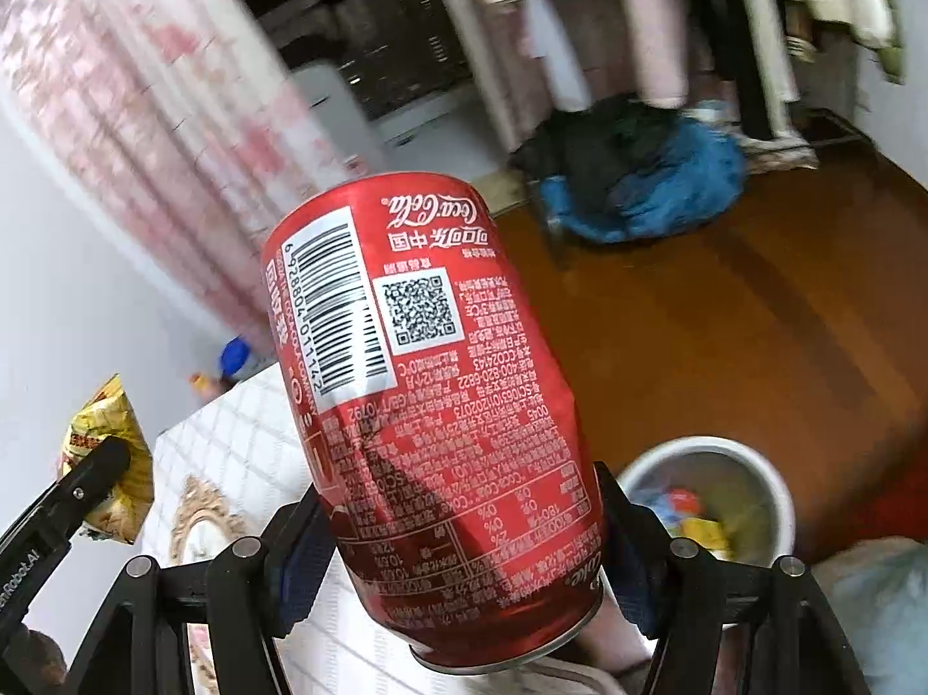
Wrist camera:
Locate the white trash bin with one point. Answer 'absent' if you can't see it.
x=708, y=494
Can the camera see the dented red cola can right now? True or false?
True.
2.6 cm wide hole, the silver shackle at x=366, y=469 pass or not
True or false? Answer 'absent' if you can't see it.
absent
